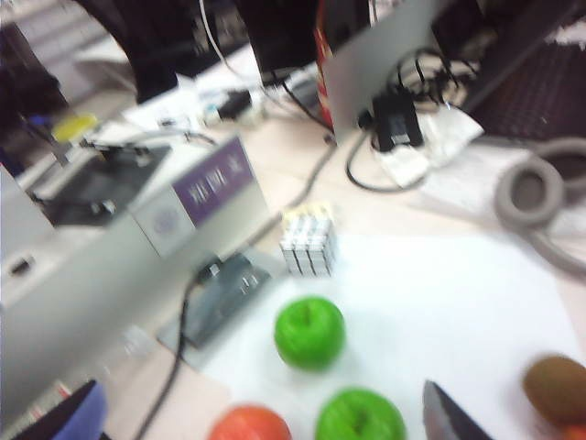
From this photo, how wide is the green apple seen at <309, 334>? 7.5 centimetres
